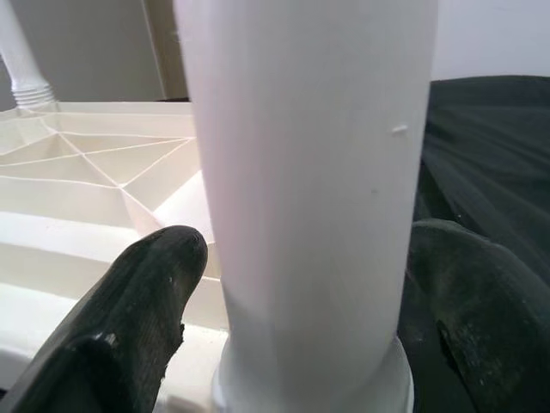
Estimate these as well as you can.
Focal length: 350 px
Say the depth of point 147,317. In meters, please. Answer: ~0.065 m
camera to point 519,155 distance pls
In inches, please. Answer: ~10.9 in
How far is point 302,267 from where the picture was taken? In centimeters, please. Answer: ~6.2 cm
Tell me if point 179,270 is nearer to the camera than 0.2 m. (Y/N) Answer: Y
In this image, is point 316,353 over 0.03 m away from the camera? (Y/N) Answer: Y
